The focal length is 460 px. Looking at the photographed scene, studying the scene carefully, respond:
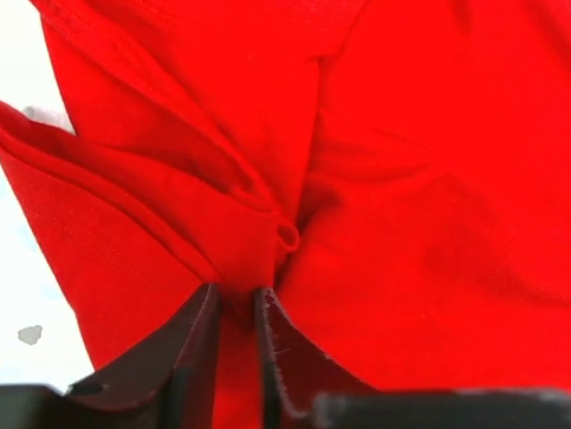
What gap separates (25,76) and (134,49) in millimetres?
51

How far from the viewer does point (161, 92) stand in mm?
160

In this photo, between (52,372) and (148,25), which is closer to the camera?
(148,25)

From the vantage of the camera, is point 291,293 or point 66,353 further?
point 66,353

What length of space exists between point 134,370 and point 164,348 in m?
0.012

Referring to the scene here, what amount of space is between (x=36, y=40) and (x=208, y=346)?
0.461 feet

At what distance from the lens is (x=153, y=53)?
162 millimetres

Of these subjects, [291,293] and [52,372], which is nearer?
[291,293]

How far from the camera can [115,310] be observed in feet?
0.546

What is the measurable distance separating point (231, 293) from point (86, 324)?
0.058 m

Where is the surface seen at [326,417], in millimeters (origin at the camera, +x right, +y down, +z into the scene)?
(3, 14, 33)

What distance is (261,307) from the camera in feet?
0.398

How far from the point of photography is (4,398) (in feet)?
0.105

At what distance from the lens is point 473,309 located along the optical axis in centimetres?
18.7

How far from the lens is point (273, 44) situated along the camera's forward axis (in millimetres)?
162

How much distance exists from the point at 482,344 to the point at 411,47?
0.121 meters

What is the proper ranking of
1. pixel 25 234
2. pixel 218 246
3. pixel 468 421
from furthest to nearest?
pixel 25 234
pixel 218 246
pixel 468 421

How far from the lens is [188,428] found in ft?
0.260

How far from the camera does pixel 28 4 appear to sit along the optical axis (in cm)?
17.0

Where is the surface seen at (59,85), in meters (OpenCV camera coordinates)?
(-0.084, -0.048, 0.167)

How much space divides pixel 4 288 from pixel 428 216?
0.173 m

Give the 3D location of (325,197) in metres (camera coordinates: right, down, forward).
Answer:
(0.015, -0.006, 0.170)

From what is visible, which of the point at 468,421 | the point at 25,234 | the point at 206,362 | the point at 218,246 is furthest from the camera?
the point at 25,234
